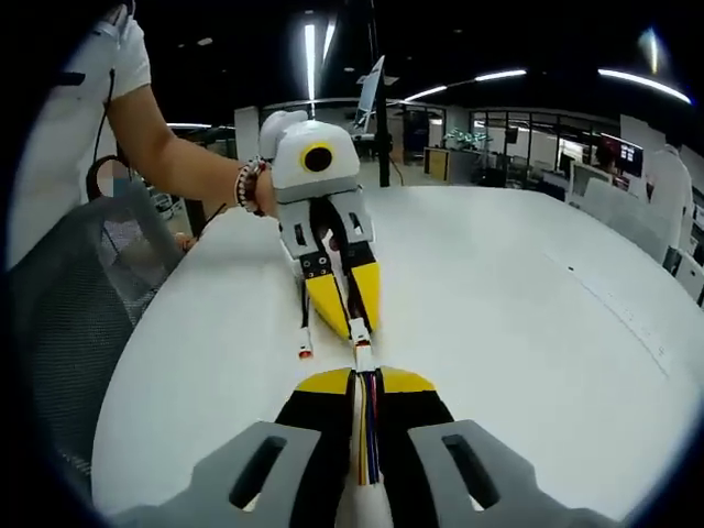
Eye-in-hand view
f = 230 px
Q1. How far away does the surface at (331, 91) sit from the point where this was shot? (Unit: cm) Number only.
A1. 472.2

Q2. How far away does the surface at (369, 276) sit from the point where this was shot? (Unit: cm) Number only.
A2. 16.8

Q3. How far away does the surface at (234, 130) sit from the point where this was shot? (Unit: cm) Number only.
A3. 501.2

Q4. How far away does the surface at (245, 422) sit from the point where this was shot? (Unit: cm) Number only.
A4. 11.0

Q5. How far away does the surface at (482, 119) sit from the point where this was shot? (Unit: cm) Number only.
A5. 450.7

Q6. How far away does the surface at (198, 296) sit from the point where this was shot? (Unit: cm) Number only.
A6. 22.2

